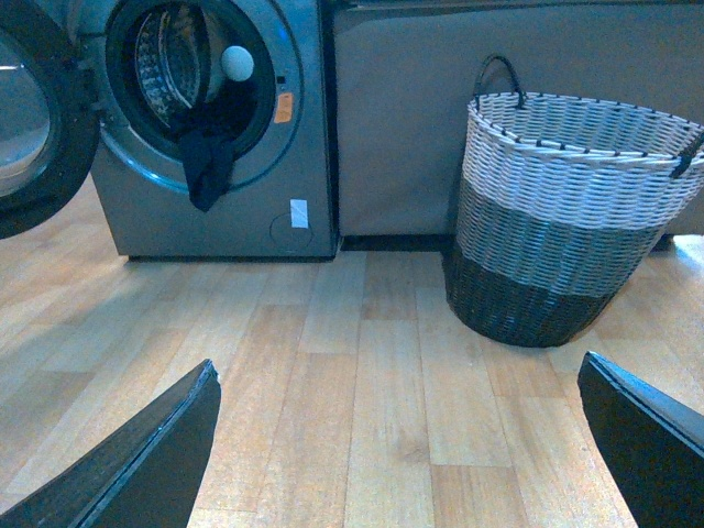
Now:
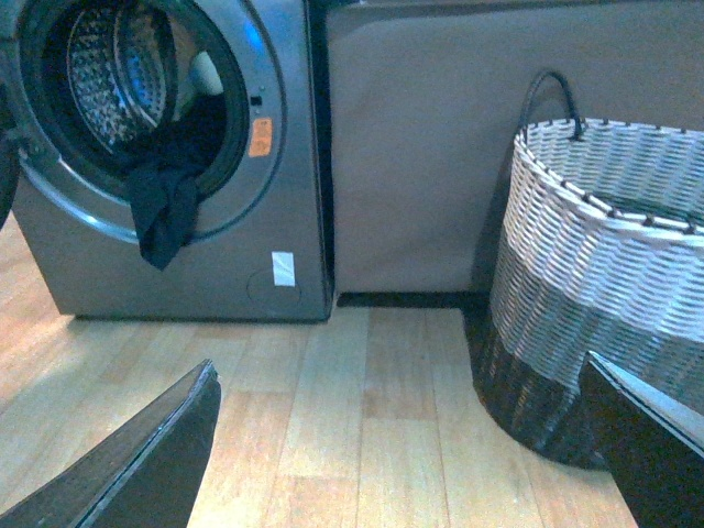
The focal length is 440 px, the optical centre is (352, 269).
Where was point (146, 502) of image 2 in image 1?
on the gripper
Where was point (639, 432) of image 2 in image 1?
on the gripper
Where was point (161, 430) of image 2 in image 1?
on the gripper
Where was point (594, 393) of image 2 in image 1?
on the gripper
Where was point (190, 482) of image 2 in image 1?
on the gripper
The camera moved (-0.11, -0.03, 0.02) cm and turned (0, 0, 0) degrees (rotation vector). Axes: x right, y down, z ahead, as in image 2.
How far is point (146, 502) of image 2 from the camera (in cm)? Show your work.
Match in image 1: it moves with the camera, so can't triangulate
Depth: about 7.3 cm
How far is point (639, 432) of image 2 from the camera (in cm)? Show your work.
Match in image 1: it moves with the camera, so can't triangulate
Depth: about 8.1 cm
